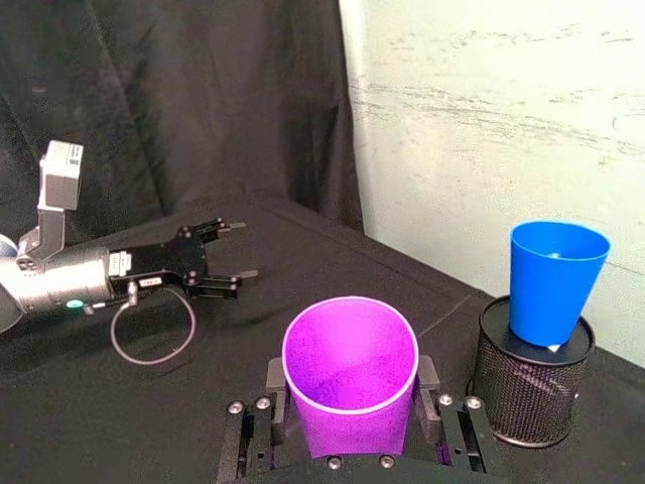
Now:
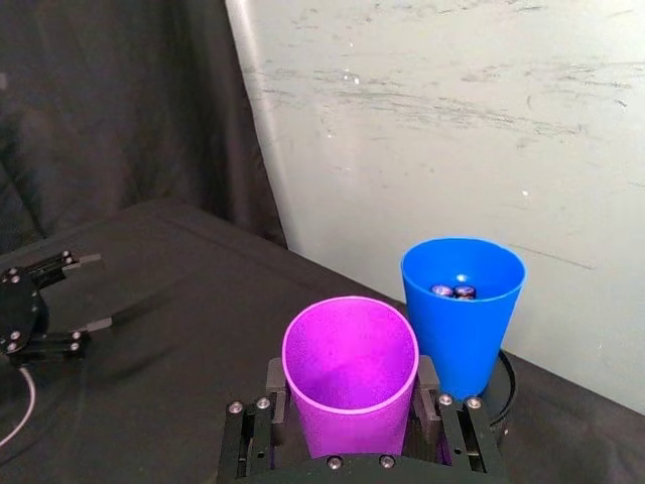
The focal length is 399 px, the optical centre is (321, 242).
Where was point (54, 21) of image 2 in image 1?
[198, 39]
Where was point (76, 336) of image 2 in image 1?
[233, 280]
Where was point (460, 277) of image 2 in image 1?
[549, 254]
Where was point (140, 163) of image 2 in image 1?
[247, 159]
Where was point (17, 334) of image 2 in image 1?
[194, 273]
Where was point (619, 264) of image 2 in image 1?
out of view
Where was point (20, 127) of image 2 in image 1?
[161, 123]
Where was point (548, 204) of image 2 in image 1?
[625, 218]
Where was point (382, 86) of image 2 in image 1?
[470, 103]
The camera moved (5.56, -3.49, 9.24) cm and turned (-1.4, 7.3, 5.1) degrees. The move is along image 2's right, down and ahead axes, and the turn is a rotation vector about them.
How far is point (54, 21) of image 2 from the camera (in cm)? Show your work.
Same point in image 1: (198, 39)
Lens distortion: small
Corrected for the turn = (198, 39) rotated by (1.4, -7.3, -5.1) degrees = (118, 30)
Disparity in x = 118 - 54 = 64 px
Pixels from centre = 118 - 321 = -203 px
Depth = (focal length * move right - pixels from centre * move ahead) / disparity = (399 * 5.56 - (-203) * 9.24) / 64 = (2218.44 - (-1875.72)) / 64 = 4094.16 / 64 = 64.0 cm
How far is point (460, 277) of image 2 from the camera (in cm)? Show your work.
Same point in image 1: (549, 254)
Lens distortion: small
Corrected for the turn = (549, 254) rotated by (1.4, -7.3, -5.1) degrees = (486, 227)
Disparity in y = 227 - 277 = -50 px
Pixels from centre = 227 - 242 = -15 px
Depth = (focal length * move down - pixels from centre * move ahead) / disparity = (399 * (-3.49) - (-15) * 9.24) / (-50) = (-1392.51 - (-138.6)) / (-50) = -1253.91 / (-50) = 25.1 cm
